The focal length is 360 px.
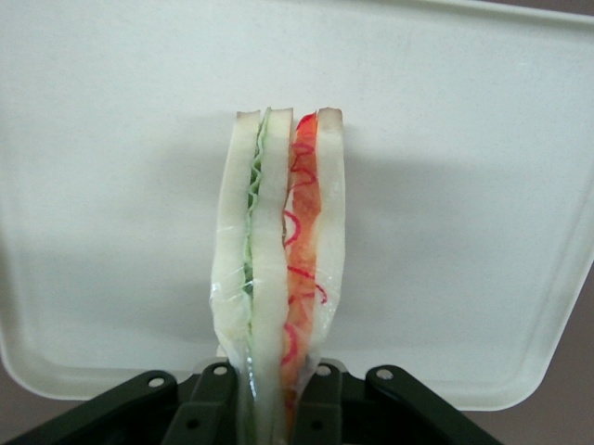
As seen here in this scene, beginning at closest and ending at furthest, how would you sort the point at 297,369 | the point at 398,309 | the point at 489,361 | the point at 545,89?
the point at 297,369 → the point at 545,89 → the point at 398,309 → the point at 489,361

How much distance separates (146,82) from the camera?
192mm

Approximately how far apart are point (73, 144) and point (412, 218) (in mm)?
203

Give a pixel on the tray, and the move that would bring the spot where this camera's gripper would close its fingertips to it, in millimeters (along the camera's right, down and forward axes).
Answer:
[464, 185], offset (114, -78, 58)

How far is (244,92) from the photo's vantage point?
19.7cm

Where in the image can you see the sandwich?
[279, 269]

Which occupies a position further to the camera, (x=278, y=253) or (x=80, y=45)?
(x=80, y=45)

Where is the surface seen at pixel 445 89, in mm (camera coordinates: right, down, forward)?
(83, -78, 202)

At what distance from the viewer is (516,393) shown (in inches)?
11.01

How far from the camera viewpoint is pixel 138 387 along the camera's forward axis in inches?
4.20

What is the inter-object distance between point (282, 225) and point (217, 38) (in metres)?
0.12

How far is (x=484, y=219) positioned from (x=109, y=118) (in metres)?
0.23

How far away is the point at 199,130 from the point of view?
0.20 m

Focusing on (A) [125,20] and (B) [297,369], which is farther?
(A) [125,20]

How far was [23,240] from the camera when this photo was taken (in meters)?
0.22

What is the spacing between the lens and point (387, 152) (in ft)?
0.69

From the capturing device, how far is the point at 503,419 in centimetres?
29.2

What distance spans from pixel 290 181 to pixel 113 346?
0.20 meters

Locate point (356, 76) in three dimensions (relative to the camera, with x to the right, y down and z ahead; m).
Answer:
(0.031, -0.083, 0.197)
